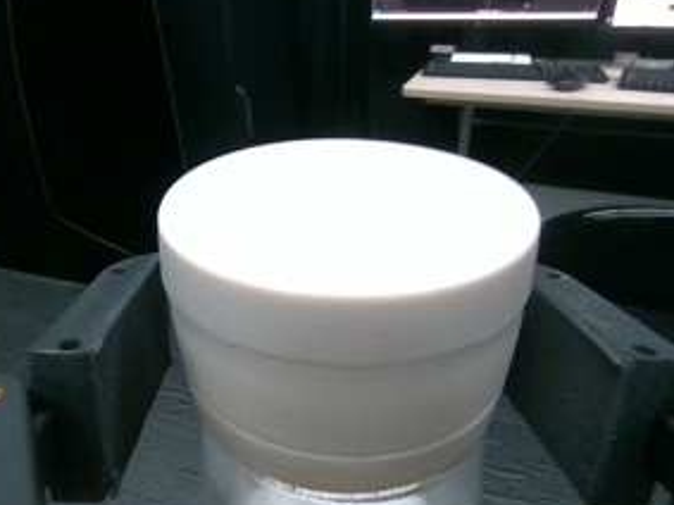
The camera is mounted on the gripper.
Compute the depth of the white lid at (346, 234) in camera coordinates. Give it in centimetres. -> 7 cm
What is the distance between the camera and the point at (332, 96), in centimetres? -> 215 cm
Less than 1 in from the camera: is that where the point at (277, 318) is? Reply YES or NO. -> NO
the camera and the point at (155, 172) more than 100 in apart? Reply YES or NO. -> NO
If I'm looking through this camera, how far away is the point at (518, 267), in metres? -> 0.07 m
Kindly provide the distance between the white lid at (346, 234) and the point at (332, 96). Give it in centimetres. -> 218 cm
